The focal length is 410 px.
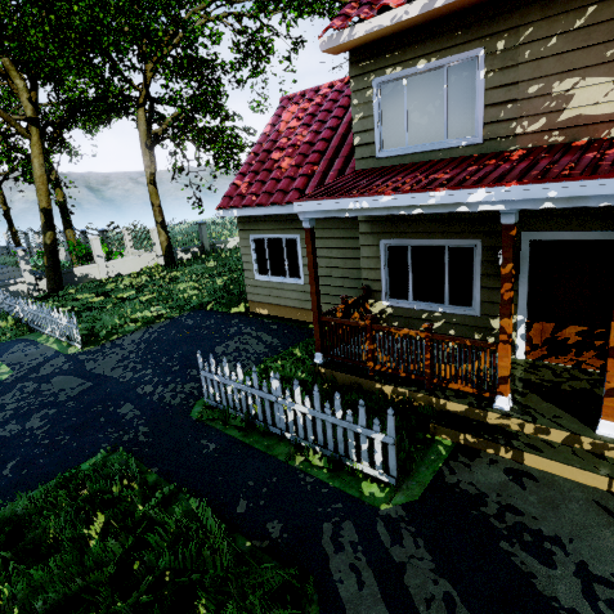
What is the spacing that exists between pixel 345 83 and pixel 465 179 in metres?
8.23

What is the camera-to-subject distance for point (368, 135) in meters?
8.06

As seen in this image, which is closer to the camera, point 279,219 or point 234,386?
point 234,386

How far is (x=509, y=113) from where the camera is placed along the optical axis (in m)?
6.48

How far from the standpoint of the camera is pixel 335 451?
6065mm

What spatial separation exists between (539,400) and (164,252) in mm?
19191

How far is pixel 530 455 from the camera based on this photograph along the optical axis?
5.31m

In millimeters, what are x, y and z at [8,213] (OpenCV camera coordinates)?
(-25260, -7943, 33996)

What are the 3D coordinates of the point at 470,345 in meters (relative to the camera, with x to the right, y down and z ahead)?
(2.36, 0.56, 6.05)

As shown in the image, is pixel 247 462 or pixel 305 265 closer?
pixel 247 462

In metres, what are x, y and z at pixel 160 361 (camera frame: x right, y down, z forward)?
(-3.61, 1.32, 10.00)

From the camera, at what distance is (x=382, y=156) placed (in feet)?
26.2

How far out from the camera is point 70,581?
4.32m

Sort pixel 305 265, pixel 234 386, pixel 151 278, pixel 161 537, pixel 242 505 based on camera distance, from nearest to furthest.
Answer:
pixel 161 537
pixel 242 505
pixel 234 386
pixel 305 265
pixel 151 278

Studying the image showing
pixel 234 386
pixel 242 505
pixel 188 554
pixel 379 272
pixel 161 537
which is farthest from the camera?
pixel 379 272

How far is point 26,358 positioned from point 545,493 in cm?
1236

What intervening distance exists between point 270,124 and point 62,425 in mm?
10364

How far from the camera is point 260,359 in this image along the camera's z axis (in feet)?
30.8

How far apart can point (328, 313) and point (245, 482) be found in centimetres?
355

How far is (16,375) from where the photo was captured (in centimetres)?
1013

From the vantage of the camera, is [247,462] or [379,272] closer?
[247,462]

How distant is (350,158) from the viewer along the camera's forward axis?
10.0 m

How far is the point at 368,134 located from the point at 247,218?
203 inches
